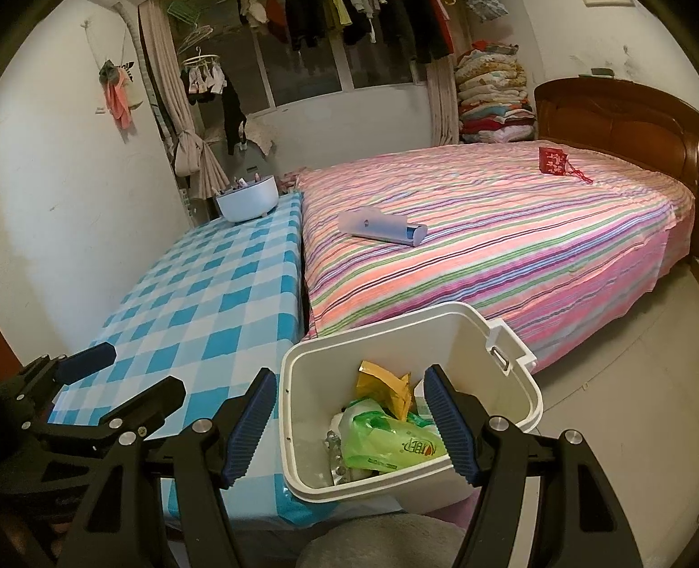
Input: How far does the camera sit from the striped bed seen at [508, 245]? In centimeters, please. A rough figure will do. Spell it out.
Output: Forty centimetres
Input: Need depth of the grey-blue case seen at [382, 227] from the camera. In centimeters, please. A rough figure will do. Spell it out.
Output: Forty-five centimetres
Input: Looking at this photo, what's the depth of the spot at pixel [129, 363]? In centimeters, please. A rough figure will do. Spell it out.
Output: Thirty-four centimetres
